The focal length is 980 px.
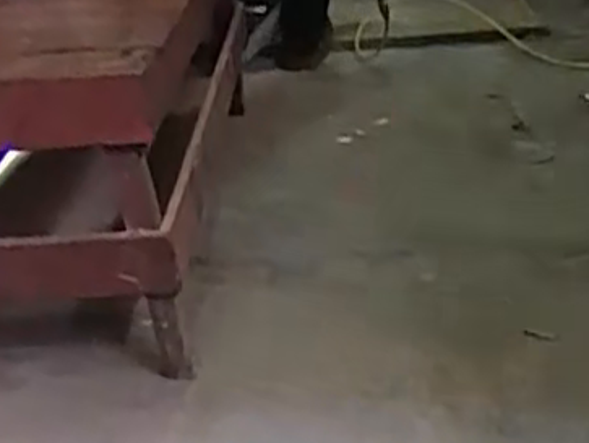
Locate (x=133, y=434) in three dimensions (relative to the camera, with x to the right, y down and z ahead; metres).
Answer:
(-0.191, 0.256, 1.203)

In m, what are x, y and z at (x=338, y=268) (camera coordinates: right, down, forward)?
(0.068, 0.072, 1.491)

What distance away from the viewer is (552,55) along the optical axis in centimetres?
226.6

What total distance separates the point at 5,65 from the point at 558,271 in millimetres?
861

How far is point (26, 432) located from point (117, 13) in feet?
1.742

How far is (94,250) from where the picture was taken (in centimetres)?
115.8

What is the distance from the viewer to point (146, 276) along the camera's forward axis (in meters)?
1.170

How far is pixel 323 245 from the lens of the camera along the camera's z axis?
1574 millimetres

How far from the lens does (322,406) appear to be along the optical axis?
1.187 m

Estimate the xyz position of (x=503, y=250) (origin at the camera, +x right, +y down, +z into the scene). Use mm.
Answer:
(342, 48, 1574)

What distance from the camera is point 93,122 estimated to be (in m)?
1.036

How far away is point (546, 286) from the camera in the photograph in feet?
5.038

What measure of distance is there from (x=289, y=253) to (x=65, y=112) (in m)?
0.580

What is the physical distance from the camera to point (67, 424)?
1.233 m

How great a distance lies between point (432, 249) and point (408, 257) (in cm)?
4.1

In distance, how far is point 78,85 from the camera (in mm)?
1039
